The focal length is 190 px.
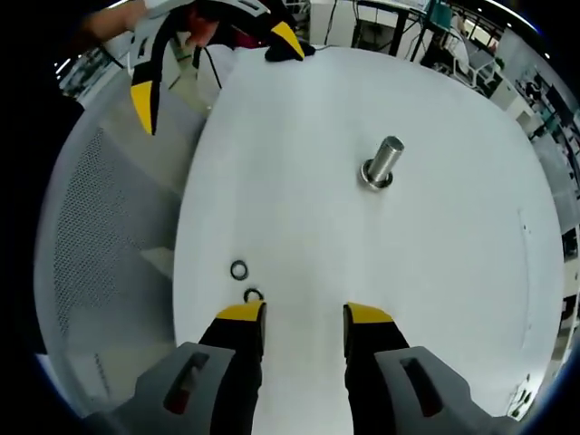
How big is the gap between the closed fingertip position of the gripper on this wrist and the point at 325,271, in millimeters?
48

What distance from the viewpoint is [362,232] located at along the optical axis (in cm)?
17.4

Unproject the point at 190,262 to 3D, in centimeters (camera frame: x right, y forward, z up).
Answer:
(-10.5, 16.9, -4.1)

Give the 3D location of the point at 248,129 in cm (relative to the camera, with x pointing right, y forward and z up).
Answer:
(-6.1, 22.1, 11.8)

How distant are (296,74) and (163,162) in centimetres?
25.9

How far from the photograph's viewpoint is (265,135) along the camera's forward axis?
8.50 inches

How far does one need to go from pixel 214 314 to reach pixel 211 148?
0.192 m

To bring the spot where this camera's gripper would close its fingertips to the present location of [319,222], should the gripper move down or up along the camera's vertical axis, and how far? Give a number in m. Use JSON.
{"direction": "up", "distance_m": 0.061}

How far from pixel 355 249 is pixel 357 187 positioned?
2.57 inches

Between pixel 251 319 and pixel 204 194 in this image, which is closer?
pixel 251 319

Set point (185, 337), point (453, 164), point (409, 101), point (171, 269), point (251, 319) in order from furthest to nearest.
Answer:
1. point (409, 101)
2. point (453, 164)
3. point (171, 269)
4. point (185, 337)
5. point (251, 319)

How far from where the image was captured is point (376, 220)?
0.583 ft

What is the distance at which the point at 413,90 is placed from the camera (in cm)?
26.1

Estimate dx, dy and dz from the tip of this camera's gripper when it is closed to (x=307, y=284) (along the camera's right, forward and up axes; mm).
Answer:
(6, 35, 8)

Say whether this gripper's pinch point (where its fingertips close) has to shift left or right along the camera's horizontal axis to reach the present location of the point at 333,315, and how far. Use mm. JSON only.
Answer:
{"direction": "right", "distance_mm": 29}

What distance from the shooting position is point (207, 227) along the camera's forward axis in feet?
0.592

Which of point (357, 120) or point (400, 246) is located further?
point (357, 120)

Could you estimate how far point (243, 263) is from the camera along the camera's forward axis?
0.551 ft

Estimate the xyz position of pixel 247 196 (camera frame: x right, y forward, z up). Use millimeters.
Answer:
(-49, 190, 26)

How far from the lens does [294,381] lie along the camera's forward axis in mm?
130

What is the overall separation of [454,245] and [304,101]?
0.271 metres

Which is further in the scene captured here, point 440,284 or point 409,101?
point 409,101

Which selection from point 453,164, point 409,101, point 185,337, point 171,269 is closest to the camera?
point 185,337

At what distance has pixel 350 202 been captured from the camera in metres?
0.184

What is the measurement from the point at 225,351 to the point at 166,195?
198mm

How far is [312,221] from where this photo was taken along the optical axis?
0.179 metres

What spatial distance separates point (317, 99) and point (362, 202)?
172mm
